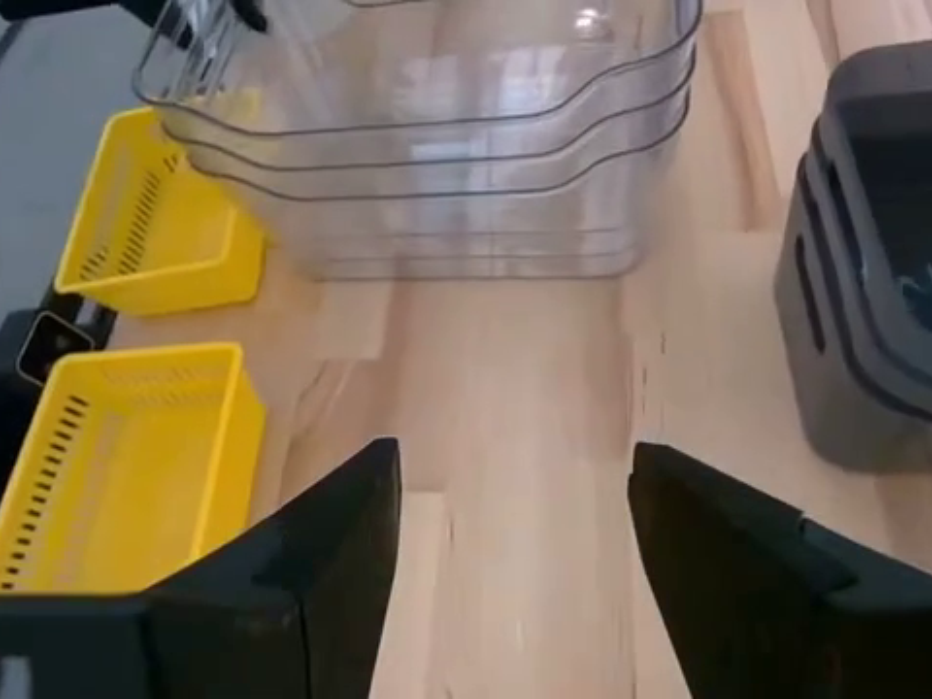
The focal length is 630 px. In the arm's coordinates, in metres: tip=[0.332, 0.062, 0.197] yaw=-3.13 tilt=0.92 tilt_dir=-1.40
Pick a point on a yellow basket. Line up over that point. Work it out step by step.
Yellow basket: pixel (129, 492)
Where the gripper would land: (580, 625)
Gap right in the picture ≈ -0.244 m
Gap up in the picture ≈ 0.073 m
Picture right, in the arm's axes = (cos(yaw), sin(yaw)) = (cos(-3.13), sin(-3.13)) = (-1.000, -0.012)
Picture up, in the arm's axes = (-sin(yaw), cos(yaw)) = (0.012, -1.000)
Move = gap right × picture right + gap up × picture up = -0.244 × (-1.000, -0.012) + 0.073 × (0.012, -1.000) = (0.245, -0.070) m
Target = tip + move = (0.332, 0.062) + (0.245, -0.070) = (0.577, -0.008) m
Distance to move = √(0.245² + (-0.070)²) = 0.255 m
Lined up to begin with (within 0.02 m)? 0.255 ≥ 0.02, so no
